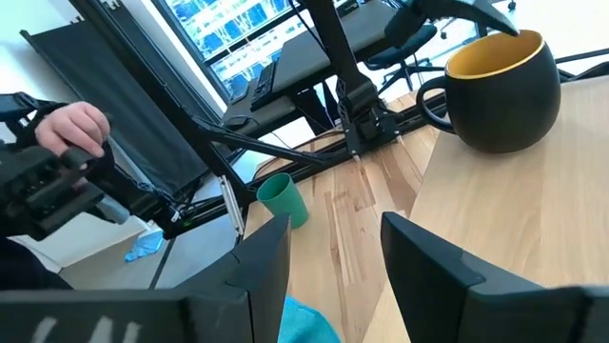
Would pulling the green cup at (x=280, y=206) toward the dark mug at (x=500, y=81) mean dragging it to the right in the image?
Yes.
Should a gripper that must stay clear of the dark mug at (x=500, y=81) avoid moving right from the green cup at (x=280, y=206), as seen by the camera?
Yes.
